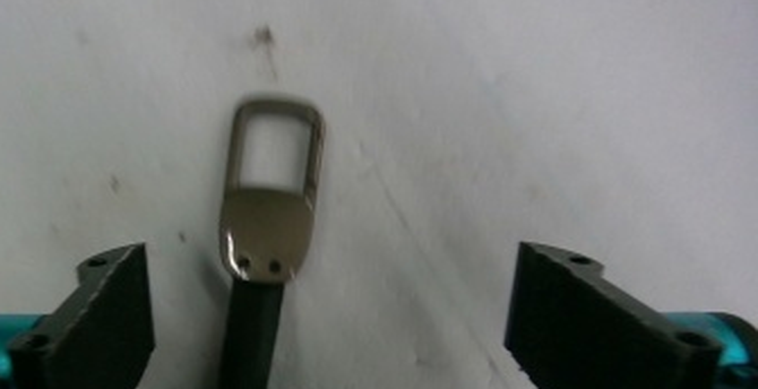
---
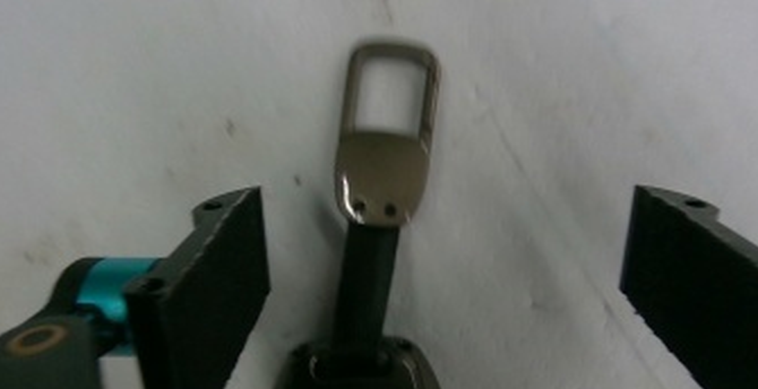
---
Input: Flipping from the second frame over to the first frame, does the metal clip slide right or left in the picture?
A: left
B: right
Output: A
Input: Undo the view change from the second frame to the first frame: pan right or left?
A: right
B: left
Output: B
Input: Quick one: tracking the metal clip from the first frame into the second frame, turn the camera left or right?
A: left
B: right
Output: B
